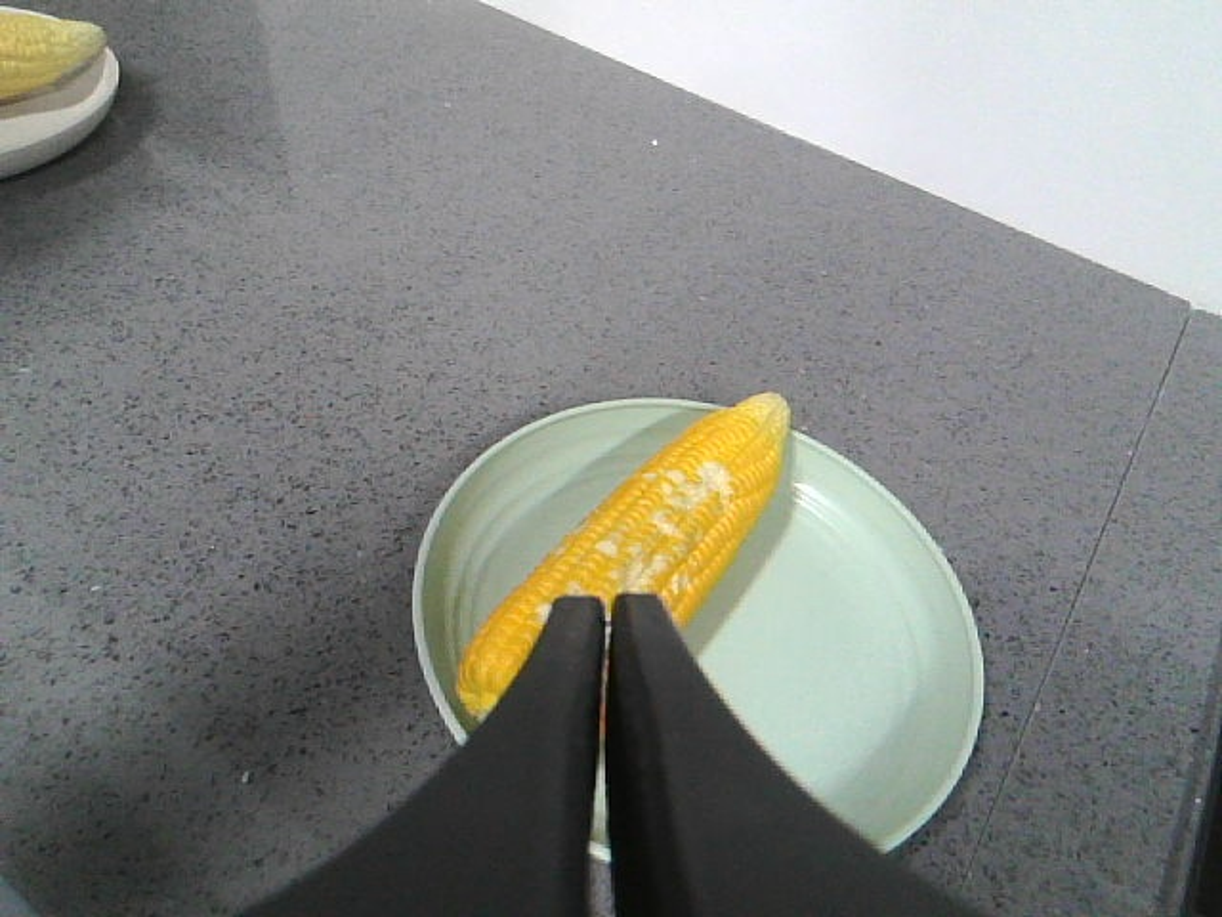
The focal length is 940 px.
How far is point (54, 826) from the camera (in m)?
0.273
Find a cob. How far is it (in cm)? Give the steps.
Location: (669, 533)
Endpoints: (588, 515), (687, 619)
Size in pixels = √((687 - 588)² + (619 - 515)²) = 144 px
Physical size ≈ 4.8 cm
Depth = focal length · physical size / size in pixels = 940 · 4.8 / 144 = 31.3 cm
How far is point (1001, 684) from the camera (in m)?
0.356
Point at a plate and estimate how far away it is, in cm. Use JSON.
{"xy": [833, 635], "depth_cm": 35.2}
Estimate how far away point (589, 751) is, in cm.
9.2
